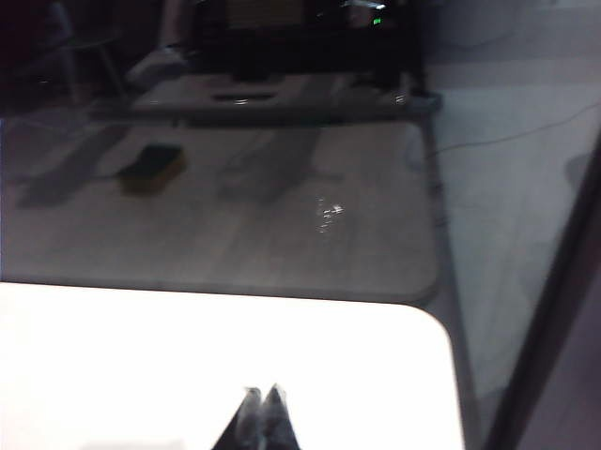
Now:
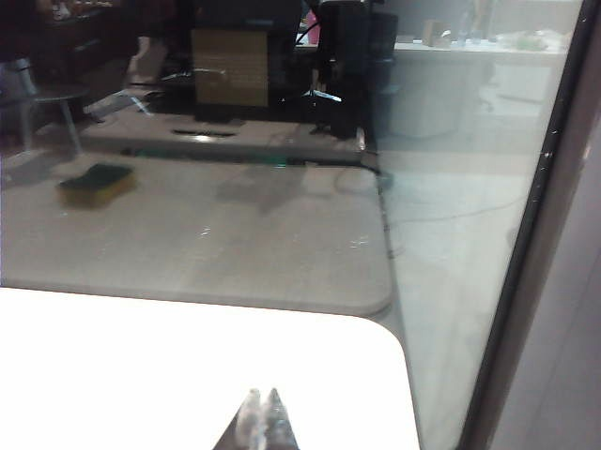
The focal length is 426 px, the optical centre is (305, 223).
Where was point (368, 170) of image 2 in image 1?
[413, 123]
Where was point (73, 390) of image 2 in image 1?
[158, 387]
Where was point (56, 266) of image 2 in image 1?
[128, 261]
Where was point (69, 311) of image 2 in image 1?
[145, 308]
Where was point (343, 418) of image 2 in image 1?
[389, 411]
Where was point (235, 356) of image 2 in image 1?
[290, 350]
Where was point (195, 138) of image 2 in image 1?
[236, 103]
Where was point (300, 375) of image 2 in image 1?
[349, 368]
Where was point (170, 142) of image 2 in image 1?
[212, 109]
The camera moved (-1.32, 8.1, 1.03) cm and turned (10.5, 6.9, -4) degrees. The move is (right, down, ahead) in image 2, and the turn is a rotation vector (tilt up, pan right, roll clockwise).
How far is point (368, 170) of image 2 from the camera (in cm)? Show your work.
Same point in image 1: (413, 123)
Lens distortion: small
Without the rotation = (413, 123) rotated by (-10.5, -6.9, 4) degrees = (361, 210)
Shift in y = 210 - 170 = 40 px
Pixels from centre = 210 - 223 = -13 px
Depth = (focal length * move down - pixels from centre * move ahead) / shift = (426 * 8.1 - (-13) * 1.03) / 40 = (3450.6 - (-13.39)) / 40 = 3463.99 / 40 = 86.6 cm
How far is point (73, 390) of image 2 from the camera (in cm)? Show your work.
Same point in image 1: (158, 387)
Lens distortion: small
Without the rotation = (158, 387) rotated by (-10.5, -6.9, 4) degrees = (64, 483)
Shift in y = 483 - 390 = 93 px
Pixels from centre = 483 - 223 = 260 px
Depth = (focal length * move down - pixels from centre * move ahead) / shift = (426 * 8.1 - 260 * 1.03) / 93 = (3450.6 - 267.8) / 93 = 3182.8 / 93 = 34.2 cm
